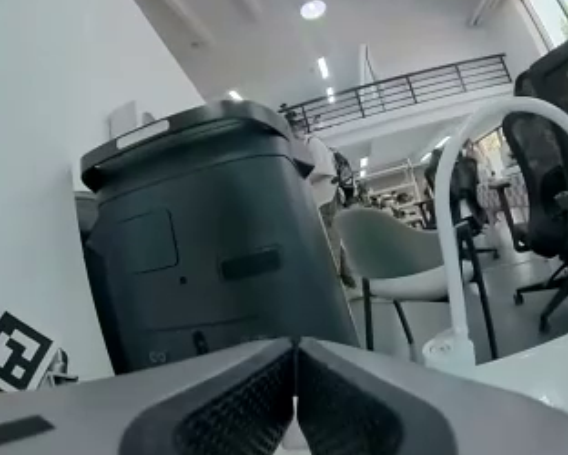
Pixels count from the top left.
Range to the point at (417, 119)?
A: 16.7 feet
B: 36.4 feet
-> A
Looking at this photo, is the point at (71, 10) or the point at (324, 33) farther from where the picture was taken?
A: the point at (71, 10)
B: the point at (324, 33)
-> B
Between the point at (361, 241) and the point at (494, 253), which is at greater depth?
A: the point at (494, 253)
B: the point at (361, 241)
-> A
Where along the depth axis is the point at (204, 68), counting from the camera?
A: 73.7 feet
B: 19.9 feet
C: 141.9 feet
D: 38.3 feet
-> B
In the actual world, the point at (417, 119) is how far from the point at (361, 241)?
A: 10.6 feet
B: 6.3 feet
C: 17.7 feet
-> C
